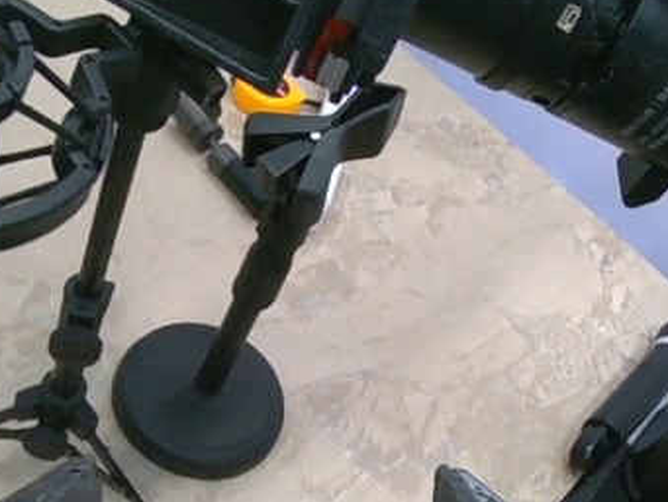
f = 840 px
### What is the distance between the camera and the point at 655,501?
58.4 cm

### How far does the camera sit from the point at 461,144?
86.0 cm

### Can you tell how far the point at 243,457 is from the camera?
49.9 cm

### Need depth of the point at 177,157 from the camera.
67.9 cm

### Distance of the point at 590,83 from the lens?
24.6 cm

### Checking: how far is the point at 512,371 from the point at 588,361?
8.8 cm

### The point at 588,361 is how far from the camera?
71.0 cm

